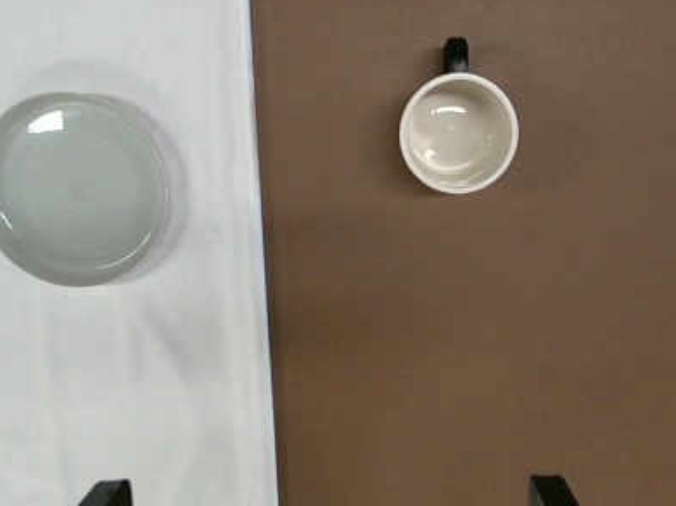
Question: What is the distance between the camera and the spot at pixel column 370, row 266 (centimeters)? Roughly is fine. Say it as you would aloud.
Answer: sixty-four centimetres

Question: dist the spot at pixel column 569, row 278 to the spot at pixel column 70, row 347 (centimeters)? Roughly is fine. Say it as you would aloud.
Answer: fifty centimetres

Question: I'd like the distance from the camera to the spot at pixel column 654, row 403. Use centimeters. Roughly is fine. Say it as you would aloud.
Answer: sixty-four centimetres

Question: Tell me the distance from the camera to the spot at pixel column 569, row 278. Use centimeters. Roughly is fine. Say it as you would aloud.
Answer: sixty-three centimetres

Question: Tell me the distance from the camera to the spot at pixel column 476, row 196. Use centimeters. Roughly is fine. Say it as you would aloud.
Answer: sixty-two centimetres

